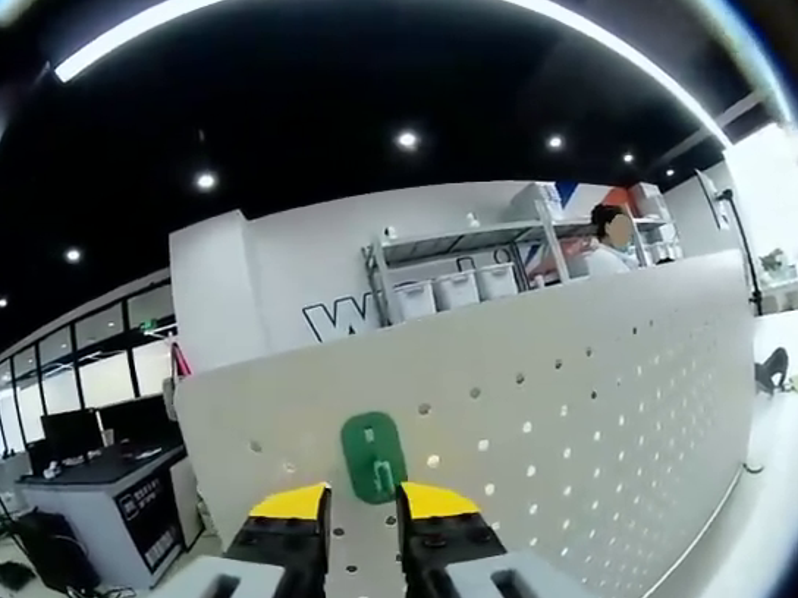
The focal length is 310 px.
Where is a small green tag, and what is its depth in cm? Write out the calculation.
Location: (373, 452)
Edge pixels: (348, 465), (402, 451)
Size in pixels = √((402 - 348)² + (465 - 451)²) = 56 px
Physical size ≈ 2.5 cm
Distance = focal length · physical size / size in pixels = 310 · 2.5 / 56 = 13.8 cm
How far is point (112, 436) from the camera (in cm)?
253.7
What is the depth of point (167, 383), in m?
2.081
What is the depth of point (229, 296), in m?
2.281
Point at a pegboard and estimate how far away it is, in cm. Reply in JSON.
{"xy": [581, 406], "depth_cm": 13.7}
